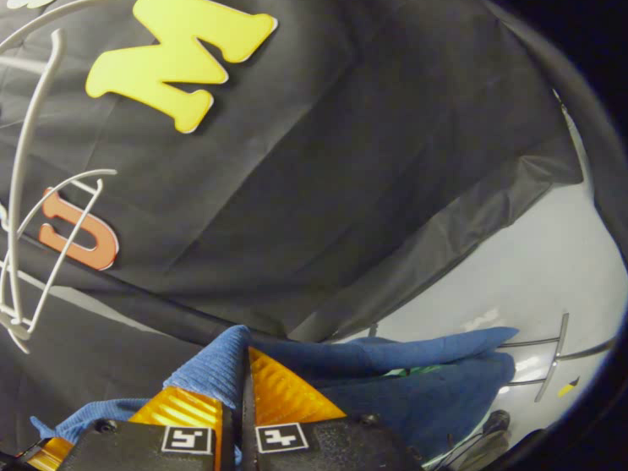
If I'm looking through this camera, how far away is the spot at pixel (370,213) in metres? 0.794 m
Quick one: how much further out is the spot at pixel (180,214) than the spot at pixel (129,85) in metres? 0.251 m
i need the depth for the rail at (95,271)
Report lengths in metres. 0.692 m
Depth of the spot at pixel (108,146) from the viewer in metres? 0.444 m
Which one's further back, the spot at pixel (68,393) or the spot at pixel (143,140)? the spot at pixel (68,393)
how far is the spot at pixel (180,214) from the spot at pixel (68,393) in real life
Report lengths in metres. 0.957 m
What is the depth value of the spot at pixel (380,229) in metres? 0.857 m
